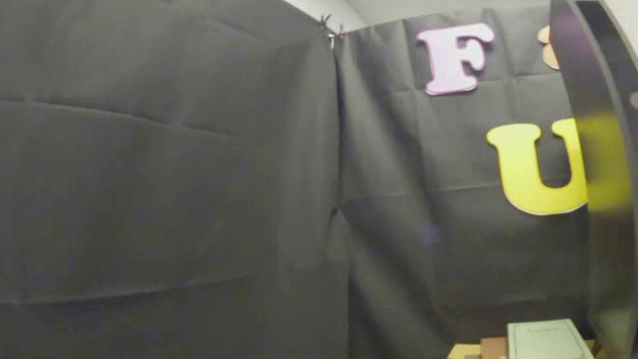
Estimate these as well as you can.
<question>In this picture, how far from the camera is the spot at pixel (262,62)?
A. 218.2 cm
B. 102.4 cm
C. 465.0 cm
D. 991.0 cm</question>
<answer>B. 102.4 cm</answer>
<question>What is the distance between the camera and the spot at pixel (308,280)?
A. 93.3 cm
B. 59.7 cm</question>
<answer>A. 93.3 cm</answer>
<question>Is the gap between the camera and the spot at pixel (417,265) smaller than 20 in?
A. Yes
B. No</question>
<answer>B. No</answer>
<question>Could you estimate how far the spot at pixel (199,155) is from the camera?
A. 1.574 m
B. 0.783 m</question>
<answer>B. 0.783 m</answer>
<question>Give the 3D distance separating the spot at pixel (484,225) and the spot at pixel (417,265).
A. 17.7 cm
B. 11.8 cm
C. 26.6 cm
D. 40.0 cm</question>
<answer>C. 26.6 cm</answer>
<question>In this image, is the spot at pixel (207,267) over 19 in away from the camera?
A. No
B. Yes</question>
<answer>B. Yes</answer>
